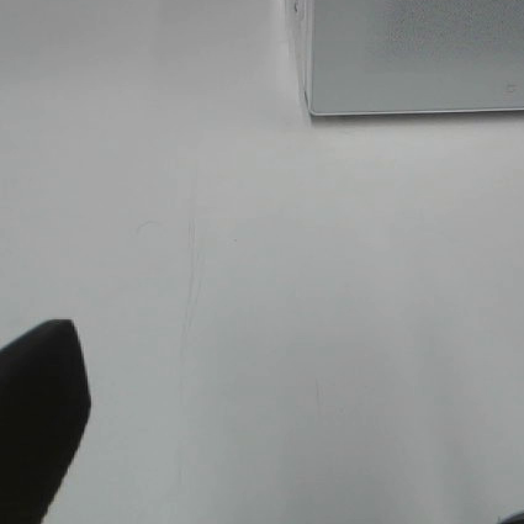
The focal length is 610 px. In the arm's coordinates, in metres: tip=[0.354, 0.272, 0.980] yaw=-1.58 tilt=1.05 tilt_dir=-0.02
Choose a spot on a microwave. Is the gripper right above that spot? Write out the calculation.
Microwave: pixel (418, 21)
Going straight down, the gripper lands: below the picture
Offset right in the picture: about 0.073 m
Offset up in the picture: about 0.344 m
Picture right, in the arm's axes = (cos(yaw), sin(yaw)) = (cos(-1.58), sin(-1.58)) = (-0.009, -1.000)
Picture up, in the arm's axes = (-sin(yaw), cos(yaw)) = (1.000, -0.009)
Move = offset right * picture right + offset up * picture up = 0.073 * (-0.009, -1.000) + 0.344 * (1.000, -0.009) = (0.343, -0.076) m
Goal = tip + move = (0.354, 0.272) + (0.343, -0.076) = (0.697, 0.196) m
Distance to move = sqrt(0.343^2 + (-0.076)^2) = 0.351 m
Lined up (within 0.02 m)? 0.351 >= 0.02, so no
